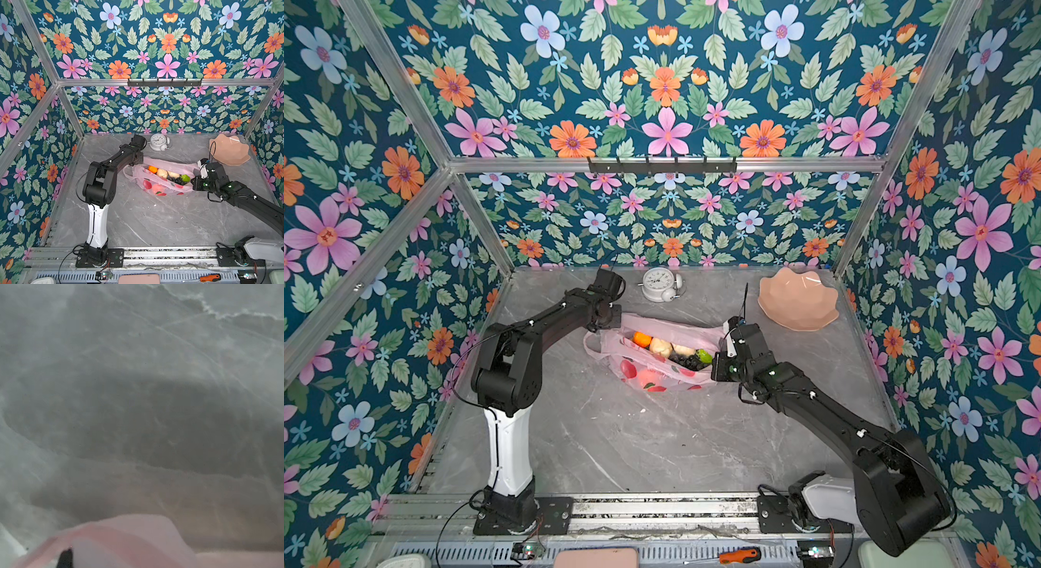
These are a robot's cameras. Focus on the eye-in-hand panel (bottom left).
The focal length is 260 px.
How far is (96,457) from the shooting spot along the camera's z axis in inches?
5.47

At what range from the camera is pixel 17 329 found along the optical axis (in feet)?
0.439

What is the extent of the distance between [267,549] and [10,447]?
141 millimetres

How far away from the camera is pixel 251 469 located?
0.149 metres

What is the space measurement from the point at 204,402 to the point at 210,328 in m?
0.037

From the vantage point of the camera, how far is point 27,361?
0.134m

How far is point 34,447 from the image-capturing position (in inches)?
5.30

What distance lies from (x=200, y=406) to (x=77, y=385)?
65 mm

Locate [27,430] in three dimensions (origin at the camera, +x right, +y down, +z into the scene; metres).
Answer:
(-0.064, 0.003, 0.134)

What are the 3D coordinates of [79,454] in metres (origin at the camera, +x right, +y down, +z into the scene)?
(-0.035, 0.015, 0.138)

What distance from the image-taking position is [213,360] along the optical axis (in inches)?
5.80

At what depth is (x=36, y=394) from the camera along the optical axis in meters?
0.135

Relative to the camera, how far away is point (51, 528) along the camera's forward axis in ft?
0.445

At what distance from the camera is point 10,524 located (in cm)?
13.3

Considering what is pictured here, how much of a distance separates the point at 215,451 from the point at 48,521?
95 millimetres

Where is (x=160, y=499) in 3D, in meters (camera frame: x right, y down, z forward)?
(0.008, 0.036, 0.143)

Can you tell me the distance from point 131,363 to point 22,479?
8.5cm

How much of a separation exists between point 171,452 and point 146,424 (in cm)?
1.8
